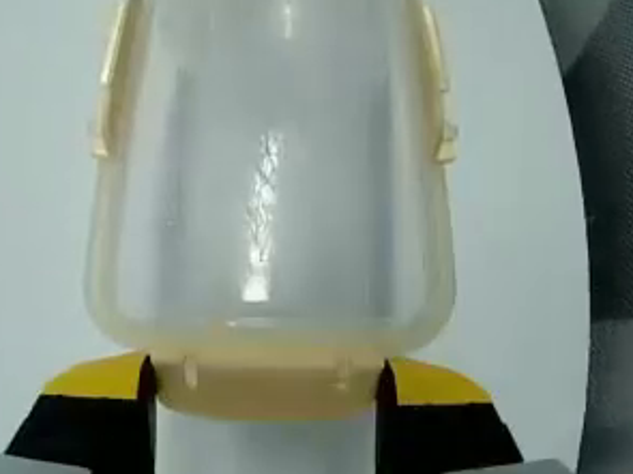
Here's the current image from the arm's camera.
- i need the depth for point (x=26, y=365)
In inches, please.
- I'd estimate 7.9 in.
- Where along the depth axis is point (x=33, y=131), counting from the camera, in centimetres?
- Depth: 22.3 cm.
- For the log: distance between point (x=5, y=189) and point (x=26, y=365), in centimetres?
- 10.1 cm or so.
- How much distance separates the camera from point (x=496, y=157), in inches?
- Looks like 9.4 in.
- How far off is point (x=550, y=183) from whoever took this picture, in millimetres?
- It's roughly 239 mm from the lens.
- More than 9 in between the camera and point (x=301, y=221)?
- nope
